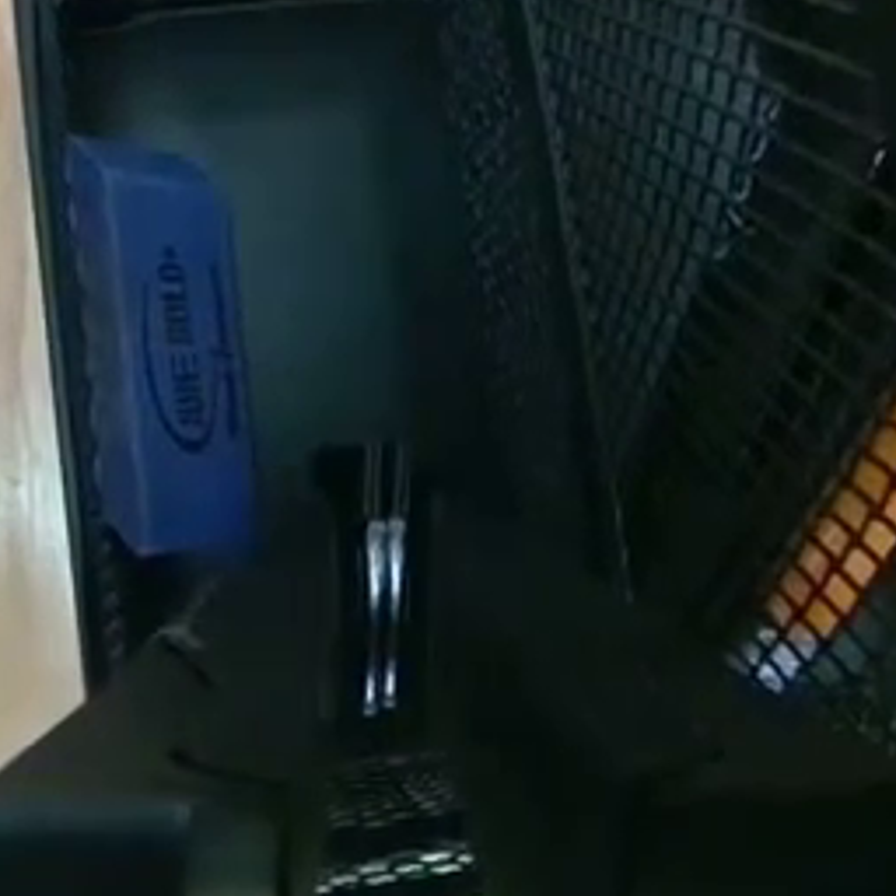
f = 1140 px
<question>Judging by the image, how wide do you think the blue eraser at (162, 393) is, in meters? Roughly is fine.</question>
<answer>It's about 0.02 meters across.</answer>
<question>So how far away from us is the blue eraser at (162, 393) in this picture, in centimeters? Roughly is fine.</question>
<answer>Approximately 13 centimeters.</answer>
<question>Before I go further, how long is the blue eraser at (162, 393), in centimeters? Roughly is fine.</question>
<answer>5 centimeters, roughly.</answer>
